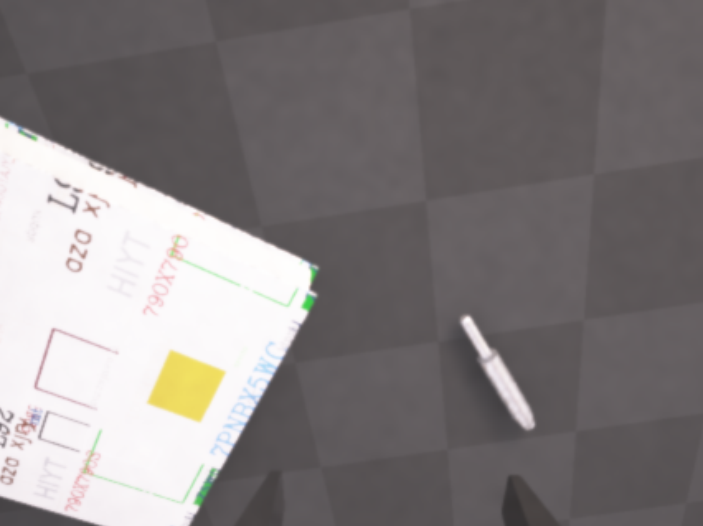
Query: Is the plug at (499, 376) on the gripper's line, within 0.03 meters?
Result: no
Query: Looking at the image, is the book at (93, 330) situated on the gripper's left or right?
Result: left
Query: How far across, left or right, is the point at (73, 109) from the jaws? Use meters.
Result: left: 0.088
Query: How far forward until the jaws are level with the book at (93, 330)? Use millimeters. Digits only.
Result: 13
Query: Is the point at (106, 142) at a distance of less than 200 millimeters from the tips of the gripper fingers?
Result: yes
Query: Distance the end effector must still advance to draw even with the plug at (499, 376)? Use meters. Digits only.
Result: 0.034
